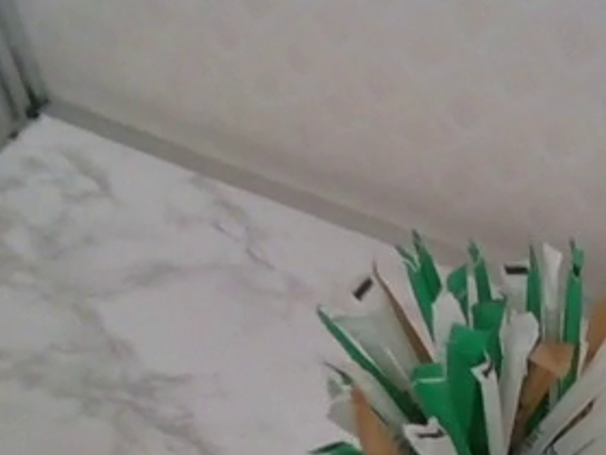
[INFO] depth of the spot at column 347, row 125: 640 millimetres
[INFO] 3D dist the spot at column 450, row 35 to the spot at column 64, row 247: 338 millimetres
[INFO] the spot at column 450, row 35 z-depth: 537 millimetres
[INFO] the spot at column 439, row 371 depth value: 305 millimetres
